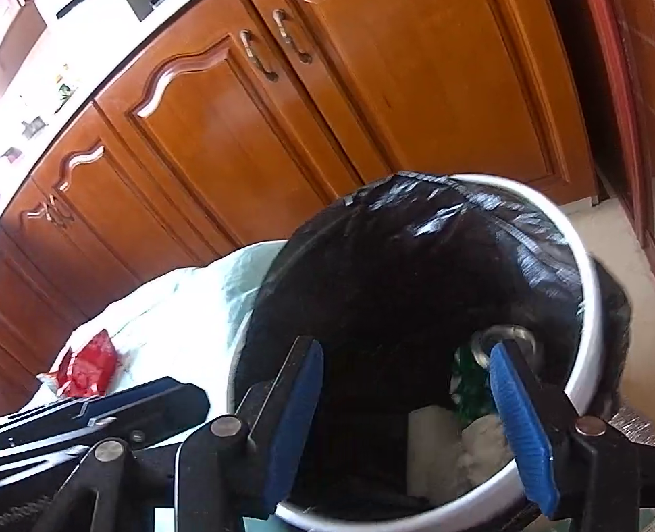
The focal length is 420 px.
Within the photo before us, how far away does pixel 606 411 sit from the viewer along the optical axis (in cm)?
12.0

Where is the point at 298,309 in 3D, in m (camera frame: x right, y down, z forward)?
(-0.019, 0.028, 0.271)

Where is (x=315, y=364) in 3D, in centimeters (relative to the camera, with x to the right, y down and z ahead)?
(-0.4, 2.8, 11.7)

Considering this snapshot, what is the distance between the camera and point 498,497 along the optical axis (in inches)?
4.61

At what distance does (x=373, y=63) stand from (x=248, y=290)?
0.483 m

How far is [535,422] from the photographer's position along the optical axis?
0.255ft

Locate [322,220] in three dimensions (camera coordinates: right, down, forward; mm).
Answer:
(-3, -29, 267)

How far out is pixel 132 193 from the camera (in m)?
0.981

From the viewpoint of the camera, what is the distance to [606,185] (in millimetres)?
726

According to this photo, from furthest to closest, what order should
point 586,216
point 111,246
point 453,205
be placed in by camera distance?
point 111,246
point 586,216
point 453,205

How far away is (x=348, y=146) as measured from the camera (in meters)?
0.774

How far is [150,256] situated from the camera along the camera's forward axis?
3.754 feet

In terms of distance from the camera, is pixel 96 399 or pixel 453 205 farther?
pixel 453 205

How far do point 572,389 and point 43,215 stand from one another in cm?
145.7

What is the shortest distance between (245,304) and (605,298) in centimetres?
27.0

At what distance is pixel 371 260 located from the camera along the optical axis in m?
0.281

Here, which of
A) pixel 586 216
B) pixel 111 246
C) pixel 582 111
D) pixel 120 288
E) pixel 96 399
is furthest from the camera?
pixel 120 288

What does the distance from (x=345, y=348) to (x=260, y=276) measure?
0.121 meters

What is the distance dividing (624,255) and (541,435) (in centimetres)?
78.1

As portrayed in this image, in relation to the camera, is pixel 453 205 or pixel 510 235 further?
pixel 453 205

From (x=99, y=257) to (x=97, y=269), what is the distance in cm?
7.1

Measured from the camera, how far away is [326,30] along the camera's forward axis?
618 millimetres
